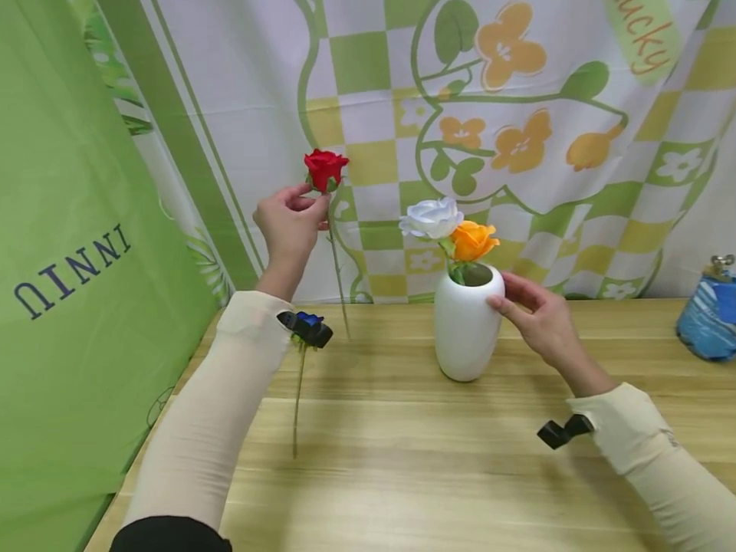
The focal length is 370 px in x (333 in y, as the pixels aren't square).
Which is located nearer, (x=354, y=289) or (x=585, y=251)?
(x=585, y=251)

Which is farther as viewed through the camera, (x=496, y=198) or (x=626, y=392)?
(x=496, y=198)

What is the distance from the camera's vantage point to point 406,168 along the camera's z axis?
21.88 inches

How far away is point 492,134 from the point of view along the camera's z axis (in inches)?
19.58

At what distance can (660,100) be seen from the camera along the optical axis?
1.658ft

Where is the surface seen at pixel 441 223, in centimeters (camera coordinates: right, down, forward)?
(8.6, -6.8, 43.2)

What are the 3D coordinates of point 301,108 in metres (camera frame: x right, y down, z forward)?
(-0.090, -0.252, 0.500)

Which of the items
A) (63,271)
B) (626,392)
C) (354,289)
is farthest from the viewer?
(354,289)

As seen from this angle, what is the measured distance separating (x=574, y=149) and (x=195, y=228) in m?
0.652

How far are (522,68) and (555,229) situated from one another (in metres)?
0.273

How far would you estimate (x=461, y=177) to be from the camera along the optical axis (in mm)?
546

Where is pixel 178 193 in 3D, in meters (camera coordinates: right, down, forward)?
(-0.336, -0.162, 0.648)

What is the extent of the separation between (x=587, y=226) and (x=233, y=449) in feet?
2.085

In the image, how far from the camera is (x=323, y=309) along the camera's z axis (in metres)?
0.814

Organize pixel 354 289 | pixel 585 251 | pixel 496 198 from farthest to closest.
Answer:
pixel 354 289
pixel 585 251
pixel 496 198

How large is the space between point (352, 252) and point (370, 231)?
6.8 centimetres

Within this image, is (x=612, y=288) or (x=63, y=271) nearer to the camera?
(x=63, y=271)

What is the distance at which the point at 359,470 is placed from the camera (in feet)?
1.743

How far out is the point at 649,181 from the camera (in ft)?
1.816

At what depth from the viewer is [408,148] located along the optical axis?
0.537 m

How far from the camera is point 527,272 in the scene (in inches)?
26.65

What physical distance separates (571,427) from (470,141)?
0.410 meters

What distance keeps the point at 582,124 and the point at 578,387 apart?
1.190 feet
